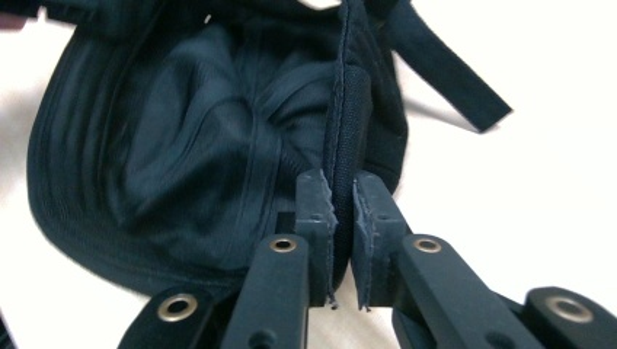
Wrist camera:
Give me the depth of the spot at pixel (597, 211). Reply in plain English.
About 12.9 cm from the camera.
What depth would a depth sensor at the camera report for the spot at pixel (293, 127)? Reply in plain English.
Approximately 16.2 cm.
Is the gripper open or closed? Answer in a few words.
Closed on the dark fabric
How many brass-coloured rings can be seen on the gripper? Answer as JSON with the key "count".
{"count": 4}
Give me the depth of the cap at (181, 146). Reply in plain English.
15.3 cm or so.
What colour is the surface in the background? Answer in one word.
White
Measure the cap at (181, 146) to the spot at pixel (56, 263), straight line. Reply in plain English.
My estimate is 9.3 cm.
